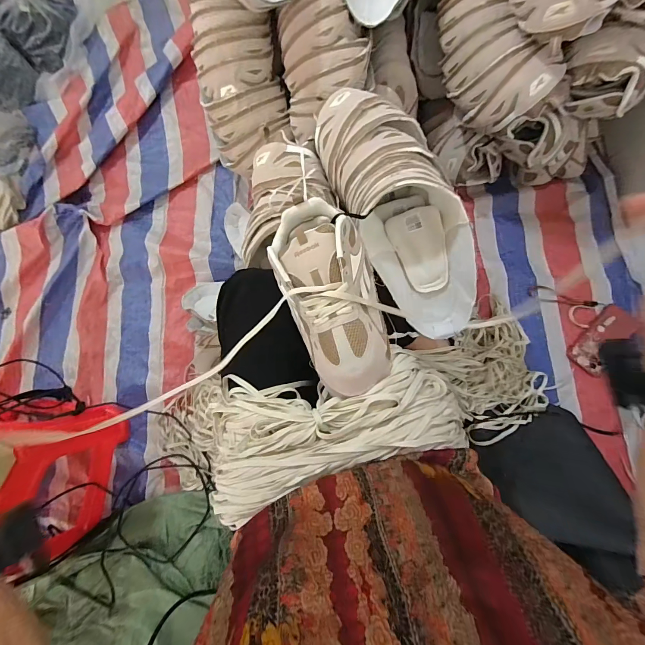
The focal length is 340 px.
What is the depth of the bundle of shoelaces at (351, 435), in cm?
44.2
